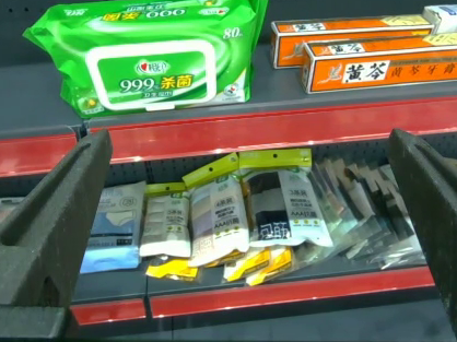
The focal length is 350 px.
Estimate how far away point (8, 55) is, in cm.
48.8
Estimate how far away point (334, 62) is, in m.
0.386
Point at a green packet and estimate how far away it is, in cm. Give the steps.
Pixel: (151, 54)
Edge pixels: (55, 63), (256, 42)
Size in pixels = √((256 − 55)² + (63 − 42)²) = 202 px
Real size ≈ 18.8 cm
Depth = focal length × real size / size in pixels = 350 × 18.8 / 202 = 32.6 cm
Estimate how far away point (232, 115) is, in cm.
38.2
